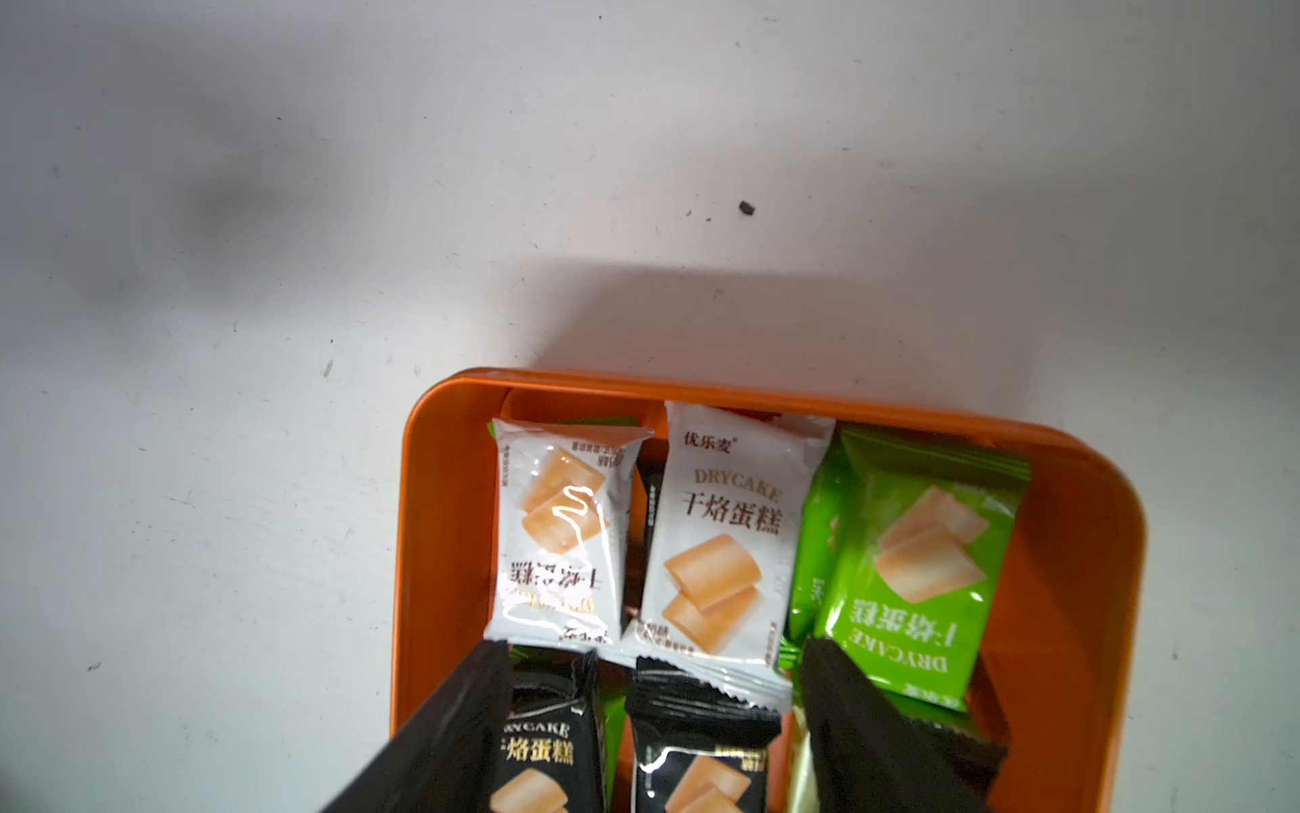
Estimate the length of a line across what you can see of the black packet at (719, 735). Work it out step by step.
Actual span ≈ 4.5 cm
Endpoints: (634, 735), (776, 735)
Apparent span = 776 − 634 = 142 px
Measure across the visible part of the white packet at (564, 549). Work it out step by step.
Actual span ≈ 6.6 cm
Endpoints: (559, 646), (572, 425)
Apparent span = √((572 − 559)² + (646 − 425)²) = 221 px
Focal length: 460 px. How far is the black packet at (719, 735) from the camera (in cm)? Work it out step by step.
Depth = focal length × actual span ÷ apparent span = 460 × 4.5 ÷ 142 = 14.6 cm
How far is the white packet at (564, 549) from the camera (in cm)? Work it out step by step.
Depth = focal length × actual span ÷ apparent span = 460 × 6.6 ÷ 221 = 13.7 cm
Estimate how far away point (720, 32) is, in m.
0.164
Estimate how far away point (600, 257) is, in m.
0.175
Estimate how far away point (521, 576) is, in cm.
14.4
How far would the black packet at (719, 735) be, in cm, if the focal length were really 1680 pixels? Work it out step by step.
Depth = focal length × actual span ÷ apparent span = 1680 × 4.5 ÷ 142 = 53.2 cm
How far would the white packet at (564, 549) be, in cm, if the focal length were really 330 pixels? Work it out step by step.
Depth = focal length × actual span ÷ apparent span = 330 × 6.6 ÷ 221 = 9.9 cm
